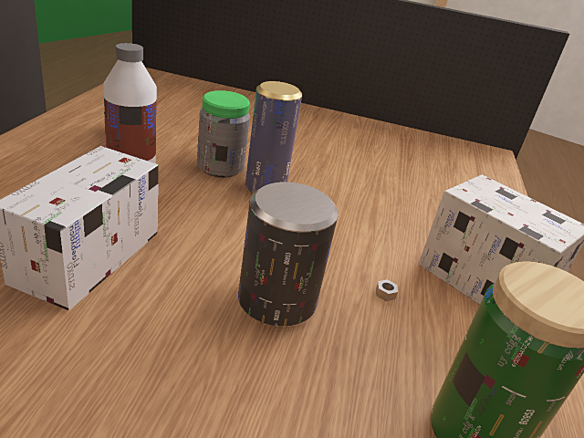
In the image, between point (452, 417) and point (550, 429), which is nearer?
point (452, 417)

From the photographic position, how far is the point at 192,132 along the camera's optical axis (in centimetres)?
76.9

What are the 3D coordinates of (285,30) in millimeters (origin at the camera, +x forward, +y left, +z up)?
(893, 12, 328)

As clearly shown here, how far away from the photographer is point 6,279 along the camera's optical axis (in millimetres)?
441

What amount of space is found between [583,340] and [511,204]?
0.24m

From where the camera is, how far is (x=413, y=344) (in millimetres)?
462

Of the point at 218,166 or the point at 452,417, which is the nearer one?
the point at 452,417

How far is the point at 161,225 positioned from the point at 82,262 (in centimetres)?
13.6

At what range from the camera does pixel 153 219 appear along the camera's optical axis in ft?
1.72

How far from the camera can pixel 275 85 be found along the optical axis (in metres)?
0.59

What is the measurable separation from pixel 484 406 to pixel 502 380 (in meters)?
0.03

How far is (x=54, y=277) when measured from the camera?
0.42 metres

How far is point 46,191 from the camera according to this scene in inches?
16.89

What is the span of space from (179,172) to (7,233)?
27.4 centimetres

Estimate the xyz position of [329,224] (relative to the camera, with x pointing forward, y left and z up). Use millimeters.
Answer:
(408, -30, -4)

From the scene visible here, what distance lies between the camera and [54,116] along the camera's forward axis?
74.4 cm

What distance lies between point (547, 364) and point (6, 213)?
394 mm

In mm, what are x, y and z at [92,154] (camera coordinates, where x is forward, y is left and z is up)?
(494, 193, 62)

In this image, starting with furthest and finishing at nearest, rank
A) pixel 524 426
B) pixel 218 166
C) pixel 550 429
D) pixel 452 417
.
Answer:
pixel 218 166 > pixel 550 429 > pixel 452 417 > pixel 524 426

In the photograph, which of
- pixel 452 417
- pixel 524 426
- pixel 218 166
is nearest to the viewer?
pixel 524 426

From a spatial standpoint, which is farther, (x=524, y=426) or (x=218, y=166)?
(x=218, y=166)

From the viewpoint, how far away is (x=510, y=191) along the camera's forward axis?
540 mm

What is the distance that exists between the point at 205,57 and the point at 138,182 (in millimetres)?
547
